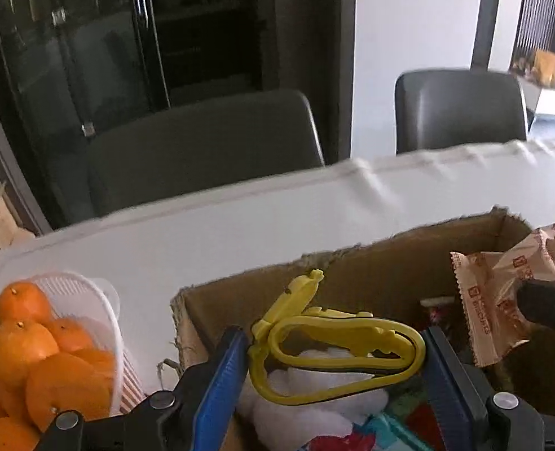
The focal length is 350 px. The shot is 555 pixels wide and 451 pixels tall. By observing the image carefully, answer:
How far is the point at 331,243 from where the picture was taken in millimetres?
413

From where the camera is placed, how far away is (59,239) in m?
0.48

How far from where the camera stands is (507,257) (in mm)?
132

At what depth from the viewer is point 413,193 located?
469mm

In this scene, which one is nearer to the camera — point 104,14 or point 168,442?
point 168,442

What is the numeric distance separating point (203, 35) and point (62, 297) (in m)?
2.94

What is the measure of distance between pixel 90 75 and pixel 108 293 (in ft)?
3.73

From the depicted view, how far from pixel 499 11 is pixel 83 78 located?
9.481 feet

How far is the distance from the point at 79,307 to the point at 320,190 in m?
0.35

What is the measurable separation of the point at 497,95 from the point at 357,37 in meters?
0.72

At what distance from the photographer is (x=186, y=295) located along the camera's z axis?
0.19 metres

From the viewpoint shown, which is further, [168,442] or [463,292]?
[463,292]

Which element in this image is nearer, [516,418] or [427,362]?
[516,418]

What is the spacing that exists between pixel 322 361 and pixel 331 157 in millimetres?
1539

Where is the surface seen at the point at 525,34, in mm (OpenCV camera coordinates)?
(1865, -1573, 1904)

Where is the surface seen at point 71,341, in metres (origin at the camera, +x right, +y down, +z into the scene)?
(-0.200, 0.104, 0.275)

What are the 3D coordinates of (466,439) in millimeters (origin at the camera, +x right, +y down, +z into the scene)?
(41, 49, 59)

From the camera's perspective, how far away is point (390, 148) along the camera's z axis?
1535 millimetres

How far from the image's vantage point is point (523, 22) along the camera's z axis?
1.84m

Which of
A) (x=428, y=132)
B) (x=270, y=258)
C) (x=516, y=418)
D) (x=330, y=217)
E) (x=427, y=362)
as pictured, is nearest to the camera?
(x=516, y=418)

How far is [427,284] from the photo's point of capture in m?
0.23

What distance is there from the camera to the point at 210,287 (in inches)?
7.36

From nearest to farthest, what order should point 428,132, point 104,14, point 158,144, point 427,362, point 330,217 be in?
point 427,362 < point 330,217 < point 158,144 < point 428,132 < point 104,14
